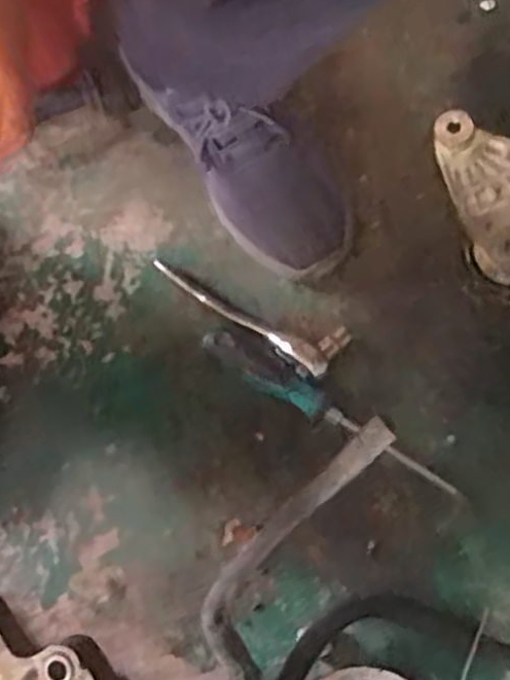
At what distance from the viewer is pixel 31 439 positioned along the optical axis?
641 millimetres

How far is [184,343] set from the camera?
2.147ft

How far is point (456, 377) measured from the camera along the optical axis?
0.61m

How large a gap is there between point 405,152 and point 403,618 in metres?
0.38

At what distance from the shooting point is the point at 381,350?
0.61 metres

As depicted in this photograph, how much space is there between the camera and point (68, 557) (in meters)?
0.59

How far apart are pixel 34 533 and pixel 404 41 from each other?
501 mm

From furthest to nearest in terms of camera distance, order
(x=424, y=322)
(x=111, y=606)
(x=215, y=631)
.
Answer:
(x=424, y=322)
(x=111, y=606)
(x=215, y=631)

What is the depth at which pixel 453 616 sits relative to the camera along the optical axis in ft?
1.80

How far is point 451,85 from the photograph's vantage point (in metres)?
0.69

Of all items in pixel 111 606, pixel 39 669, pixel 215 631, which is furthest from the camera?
pixel 111 606

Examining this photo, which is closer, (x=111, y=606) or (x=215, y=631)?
(x=215, y=631)

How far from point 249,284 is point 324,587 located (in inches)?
9.69

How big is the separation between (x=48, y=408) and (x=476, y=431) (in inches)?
13.11

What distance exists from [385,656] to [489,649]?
0.07 meters

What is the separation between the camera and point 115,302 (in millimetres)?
672

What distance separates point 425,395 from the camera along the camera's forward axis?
601mm

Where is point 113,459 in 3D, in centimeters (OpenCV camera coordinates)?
(-10.7, 9.2, 62.5)

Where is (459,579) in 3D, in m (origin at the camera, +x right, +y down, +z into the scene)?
(0.146, 0.171, 0.554)

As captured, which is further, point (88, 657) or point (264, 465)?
point (264, 465)

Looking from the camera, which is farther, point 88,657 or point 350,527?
point 350,527

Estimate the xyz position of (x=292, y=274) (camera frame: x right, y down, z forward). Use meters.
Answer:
(0.030, -0.050, 0.627)

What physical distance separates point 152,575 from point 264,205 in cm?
28.5
